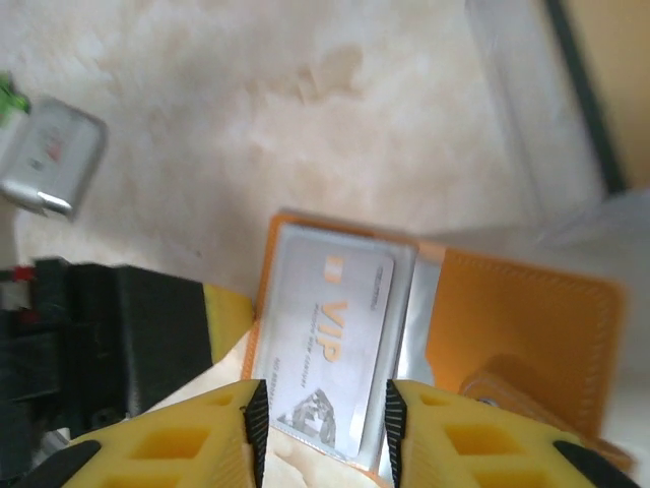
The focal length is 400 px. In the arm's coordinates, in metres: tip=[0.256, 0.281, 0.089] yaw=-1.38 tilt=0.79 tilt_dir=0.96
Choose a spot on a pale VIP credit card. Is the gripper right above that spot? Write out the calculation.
Pale VIP credit card: at (330, 284)
Spot straight below the gripper: (422, 359)
Gap right in the picture ≈ -0.046 m
Gap up in the picture ≈ 0.026 m
Picture right, in the arm's axes = (cos(yaw), sin(yaw)) = (cos(-1.38), sin(-1.38)) = (0.190, -0.982)
Picture up, in the arm's axes = (-sin(yaw), cos(yaw)) = (0.982, 0.190)
Move = gap right × picture right + gap up × picture up = -0.046 × (0.190, -0.982) + 0.026 × (0.982, 0.190) = (0.017, 0.050) m
New position = tip + move = (0.256, 0.281) + (0.017, 0.050) = (0.273, 0.331) m
Length of the move = √(0.017² + 0.050²) = 0.053 m
Lined up (within 0.02 m)? 0.053 ≥ 0.02, so no
